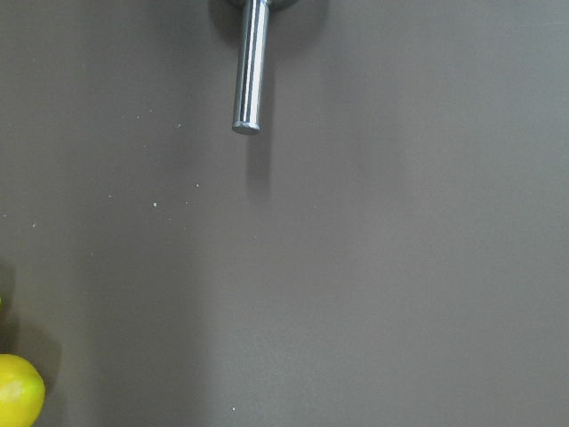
**From the camera, how far is the spot at pixel x=285, y=180?**
33.0 cm.

**Camera-to-spot at pixel x=314, y=229 range?**
33.1 cm.

**How far is the spot at pixel x=127, y=192 away from the spot at pixel x=314, y=229?**
15.2 cm.

**Please give distance of the spot at pixel x=312, y=108 from the spot at pixel x=56, y=122.**
20.4 cm.

